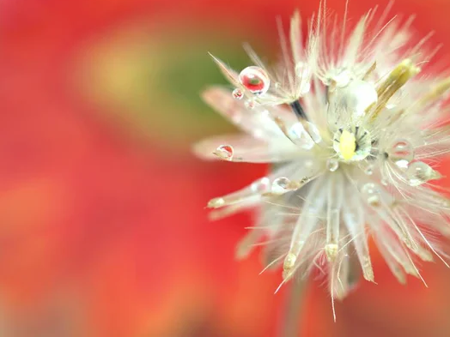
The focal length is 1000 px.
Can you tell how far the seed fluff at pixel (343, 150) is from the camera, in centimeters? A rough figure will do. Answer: 5 cm.
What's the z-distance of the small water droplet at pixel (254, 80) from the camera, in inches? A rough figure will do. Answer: 2 in.
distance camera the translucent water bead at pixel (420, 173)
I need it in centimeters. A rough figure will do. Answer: 5 cm.
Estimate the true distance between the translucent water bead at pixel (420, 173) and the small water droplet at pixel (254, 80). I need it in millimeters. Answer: 9 mm.
